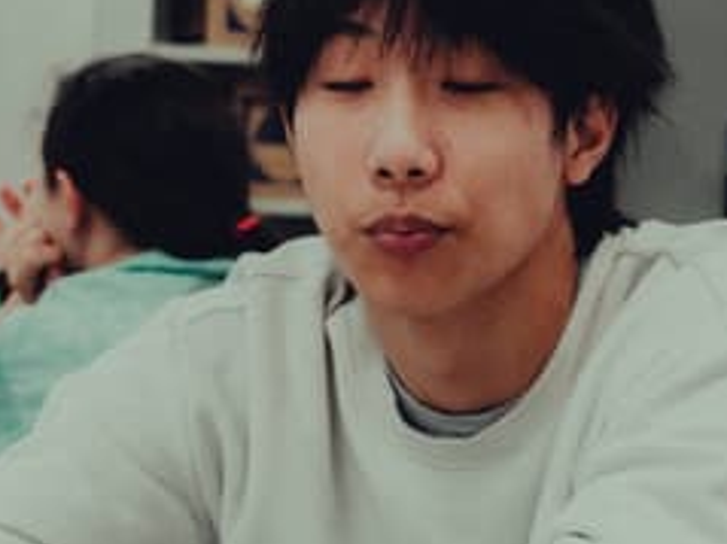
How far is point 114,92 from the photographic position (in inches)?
109

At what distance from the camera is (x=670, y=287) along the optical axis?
4.18 ft

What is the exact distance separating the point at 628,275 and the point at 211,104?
4.84 feet

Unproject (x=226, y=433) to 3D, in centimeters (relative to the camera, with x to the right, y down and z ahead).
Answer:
(-8, 10, 141)

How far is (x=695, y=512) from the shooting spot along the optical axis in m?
1.10

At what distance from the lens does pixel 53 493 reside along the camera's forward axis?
1.42 m

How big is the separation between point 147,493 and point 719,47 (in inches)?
155

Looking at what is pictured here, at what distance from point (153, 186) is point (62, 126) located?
14 centimetres

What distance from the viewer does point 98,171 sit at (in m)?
2.80

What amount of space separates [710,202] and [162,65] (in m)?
2.69

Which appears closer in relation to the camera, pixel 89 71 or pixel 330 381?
pixel 330 381

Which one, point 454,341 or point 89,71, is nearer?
point 454,341

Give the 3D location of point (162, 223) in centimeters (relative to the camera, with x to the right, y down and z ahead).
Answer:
(-24, -6, 278)

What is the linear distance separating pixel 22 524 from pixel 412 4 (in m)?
0.40

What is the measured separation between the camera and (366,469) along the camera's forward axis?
4.44 feet

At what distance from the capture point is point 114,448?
1428 mm

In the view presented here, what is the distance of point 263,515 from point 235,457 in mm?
49

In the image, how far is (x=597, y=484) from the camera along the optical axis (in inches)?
44.6

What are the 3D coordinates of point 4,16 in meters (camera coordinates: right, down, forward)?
(-0.70, -0.50, 4.45)

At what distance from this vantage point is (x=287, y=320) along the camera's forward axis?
142 cm
